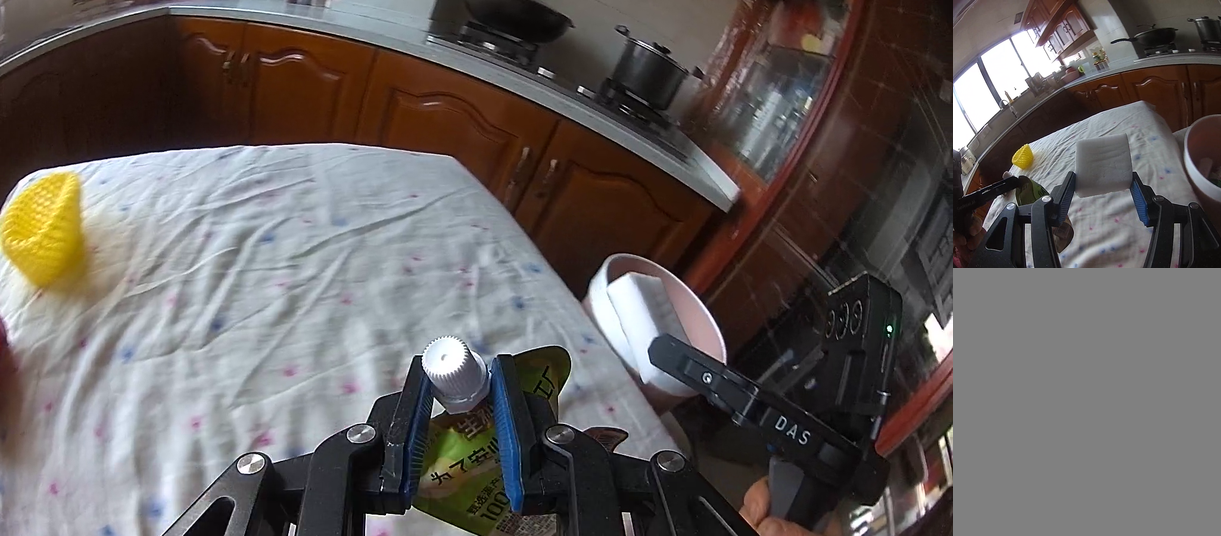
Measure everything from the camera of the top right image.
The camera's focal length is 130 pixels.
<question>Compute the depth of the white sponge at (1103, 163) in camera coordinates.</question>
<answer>11.3 centimeters</answer>
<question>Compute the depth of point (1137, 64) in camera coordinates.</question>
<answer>63.0 centimeters</answer>
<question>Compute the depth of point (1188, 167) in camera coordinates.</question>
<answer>15.7 centimeters</answer>
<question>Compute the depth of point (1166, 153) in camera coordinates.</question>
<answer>20.9 centimeters</answer>
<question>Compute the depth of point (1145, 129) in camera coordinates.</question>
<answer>29.3 centimeters</answer>
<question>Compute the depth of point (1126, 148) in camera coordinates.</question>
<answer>11.7 centimeters</answer>
